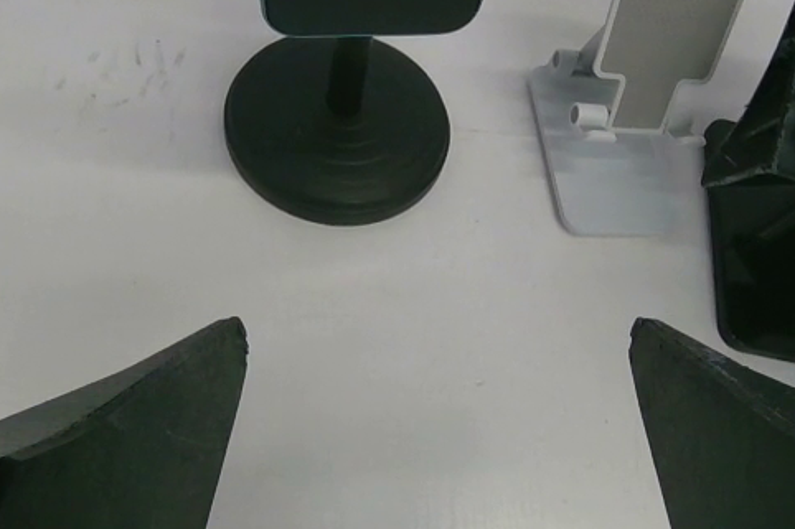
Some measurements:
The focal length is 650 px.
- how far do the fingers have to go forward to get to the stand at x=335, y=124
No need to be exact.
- 16cm
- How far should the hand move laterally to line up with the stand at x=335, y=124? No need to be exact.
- left 5cm
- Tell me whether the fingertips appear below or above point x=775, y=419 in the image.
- above
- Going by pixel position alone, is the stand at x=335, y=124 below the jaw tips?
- no
